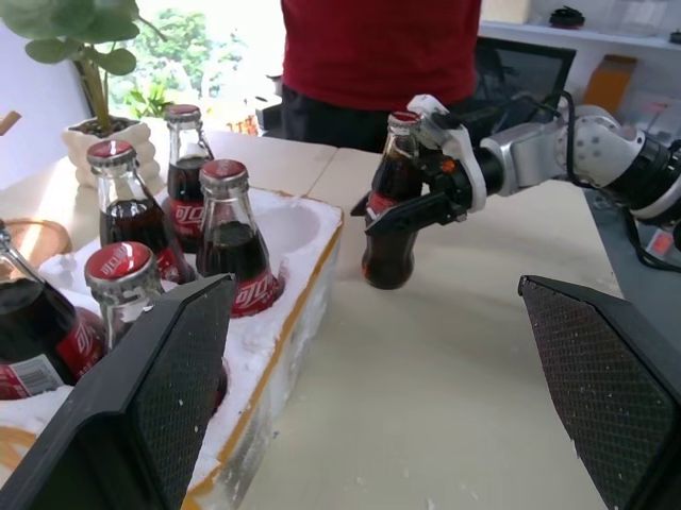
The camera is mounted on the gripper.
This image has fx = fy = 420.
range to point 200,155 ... 0.344 m.
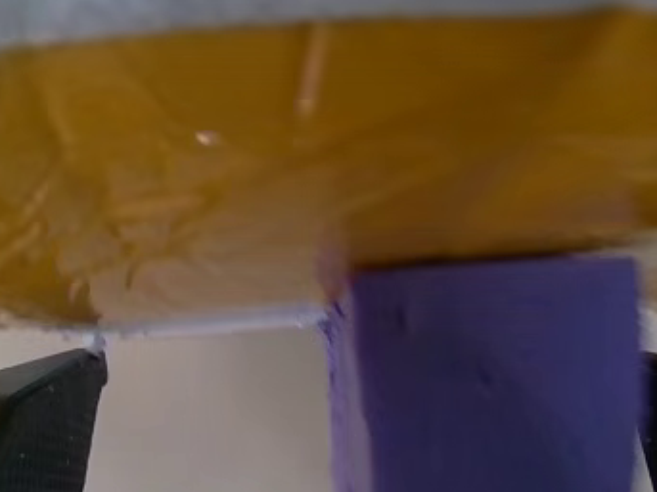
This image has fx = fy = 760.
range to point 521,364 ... 0.067 m.
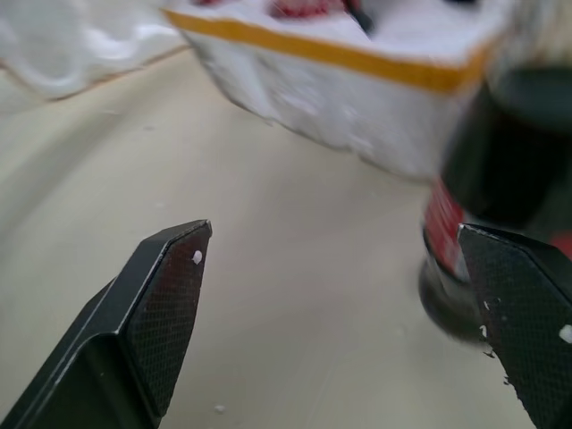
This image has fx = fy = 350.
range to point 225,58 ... 0.272 m.
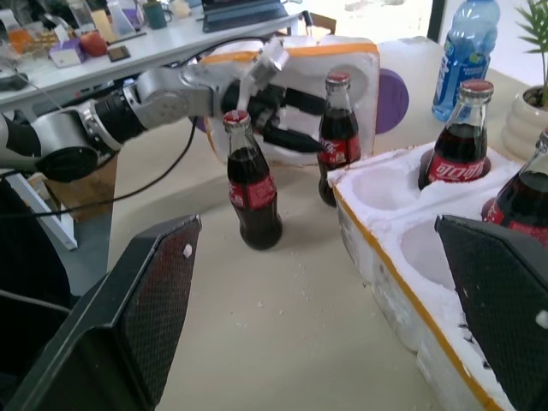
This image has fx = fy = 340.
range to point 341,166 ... 0.424 m.
